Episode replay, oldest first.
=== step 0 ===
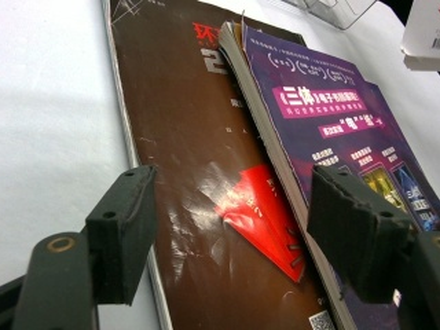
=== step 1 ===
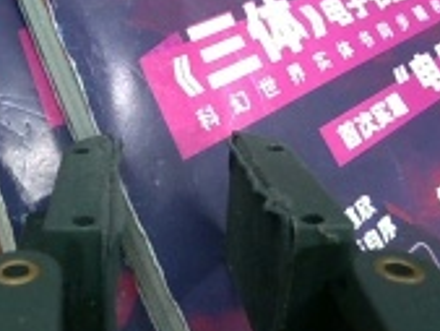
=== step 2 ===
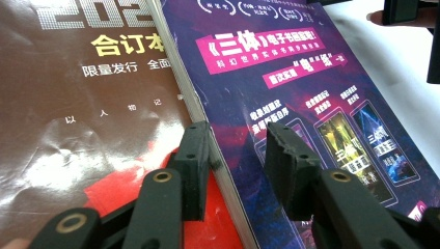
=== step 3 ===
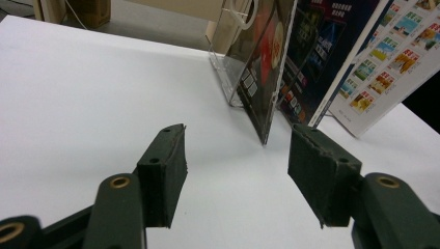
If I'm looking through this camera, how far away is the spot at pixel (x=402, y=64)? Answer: ~31cm
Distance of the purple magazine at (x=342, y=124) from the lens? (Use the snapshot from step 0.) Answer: ~24cm
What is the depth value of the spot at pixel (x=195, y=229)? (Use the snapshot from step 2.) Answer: ~10cm
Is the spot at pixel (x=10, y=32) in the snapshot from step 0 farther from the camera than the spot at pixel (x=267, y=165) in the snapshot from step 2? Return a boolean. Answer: true
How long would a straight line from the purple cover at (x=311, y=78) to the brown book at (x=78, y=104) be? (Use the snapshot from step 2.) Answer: ~15cm
